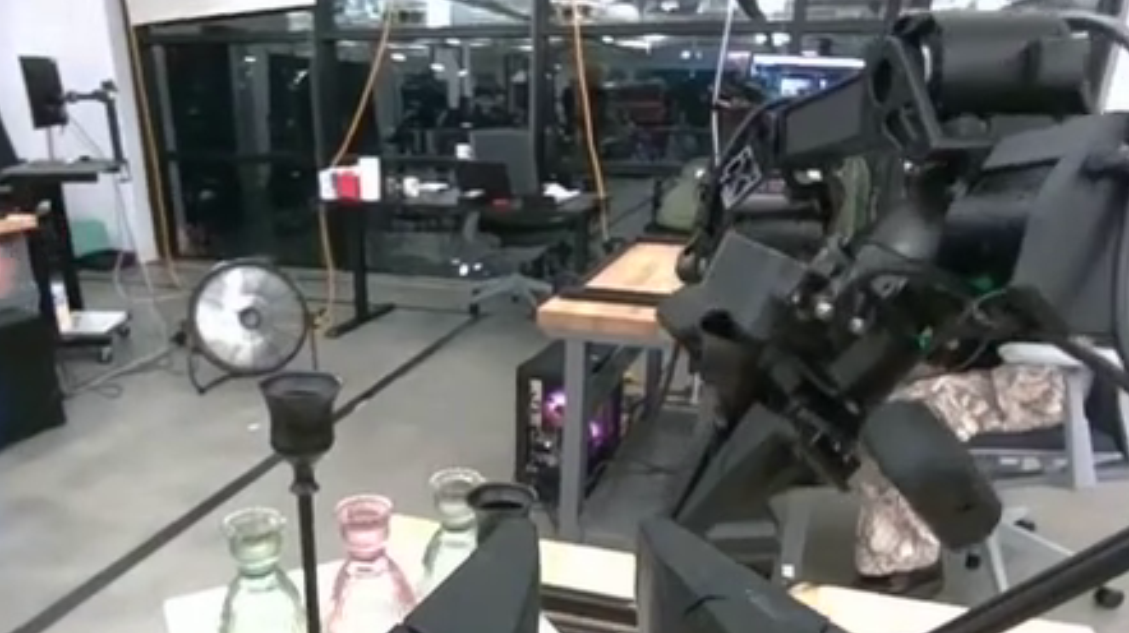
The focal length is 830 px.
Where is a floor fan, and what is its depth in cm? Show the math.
Location: (251, 333)
Edge pixels: (186, 332), (306, 307)
Size in pixels = sqrt((306 - 186)^2 + (332 - 307)^2) = 123 px
Actual size ≈ 52.6 cm
Depth = focal length * actual size / size in pixels = 830 * 52.6 / 123 = 354.9 cm
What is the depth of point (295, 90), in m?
4.863
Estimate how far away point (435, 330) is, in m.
4.801
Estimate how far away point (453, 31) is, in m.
4.629
